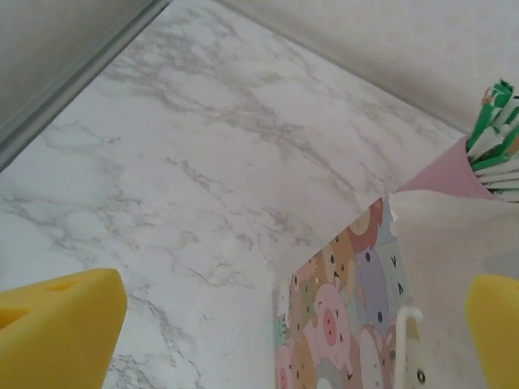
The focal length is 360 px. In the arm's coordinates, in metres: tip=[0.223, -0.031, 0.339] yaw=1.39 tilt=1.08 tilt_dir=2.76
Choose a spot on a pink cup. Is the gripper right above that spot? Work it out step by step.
Pink cup: at (450, 175)
Where the gripper would land: (185, 361)
Offset right in the image ~ 0.272 m
Offset up in the image ~ 0.207 m
Image right, in the arm's axes = (cos(yaw), sin(yaw)) = (cos(1.39), sin(1.39)) = (0.180, 0.984)
Image up, in the arm's axes = (-sin(yaw), cos(yaw)) = (-0.984, 0.180)
Move = offset right * image right + offset up * image up = 0.272 * (0.180, 0.984) + 0.207 * (-0.984, 0.180) = (-0.155, 0.305) m
New position = tip + move = (0.223, -0.031) + (-0.155, 0.305) = (0.068, 0.274) m
Length of the move = sqrt((-0.155)**2 + 0.305**2) = 0.342 m
Lined up (within 0.02 m)? 0.342 >= 0.02, so no
